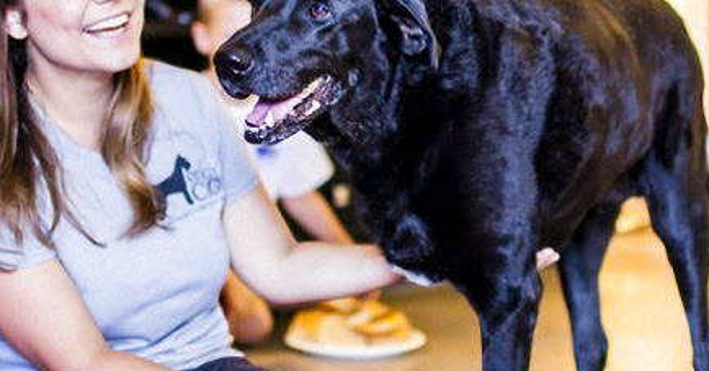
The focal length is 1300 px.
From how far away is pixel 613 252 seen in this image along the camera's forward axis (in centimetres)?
458

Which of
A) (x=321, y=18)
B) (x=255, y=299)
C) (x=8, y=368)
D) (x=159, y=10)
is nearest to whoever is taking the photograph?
(x=321, y=18)

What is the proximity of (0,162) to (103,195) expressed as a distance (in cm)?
15

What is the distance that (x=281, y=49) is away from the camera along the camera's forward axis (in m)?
1.46

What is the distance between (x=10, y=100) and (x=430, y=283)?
62 centimetres

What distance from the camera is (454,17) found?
1.61 m

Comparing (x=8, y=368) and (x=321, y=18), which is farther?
(x=8, y=368)

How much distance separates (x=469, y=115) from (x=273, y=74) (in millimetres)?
288

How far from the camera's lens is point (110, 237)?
69.4 inches

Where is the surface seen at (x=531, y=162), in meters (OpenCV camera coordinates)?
(0.23, -0.03, 1.67)

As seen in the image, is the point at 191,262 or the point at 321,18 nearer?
the point at 321,18

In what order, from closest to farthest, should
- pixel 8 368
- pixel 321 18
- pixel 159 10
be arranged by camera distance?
pixel 321 18, pixel 8 368, pixel 159 10

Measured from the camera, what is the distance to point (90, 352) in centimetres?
163

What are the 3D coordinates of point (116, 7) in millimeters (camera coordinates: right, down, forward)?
(-321, -241, 1740)

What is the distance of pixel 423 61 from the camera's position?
5.17 ft

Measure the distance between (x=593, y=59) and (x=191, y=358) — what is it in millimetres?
701

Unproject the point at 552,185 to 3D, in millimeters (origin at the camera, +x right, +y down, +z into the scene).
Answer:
(261, 0, 1727)

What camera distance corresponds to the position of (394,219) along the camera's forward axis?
5.54ft

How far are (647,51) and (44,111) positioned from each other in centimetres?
88

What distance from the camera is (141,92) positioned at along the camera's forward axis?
1.86 metres

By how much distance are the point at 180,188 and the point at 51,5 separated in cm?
33

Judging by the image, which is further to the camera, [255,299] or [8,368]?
[255,299]

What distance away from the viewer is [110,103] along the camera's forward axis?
183cm
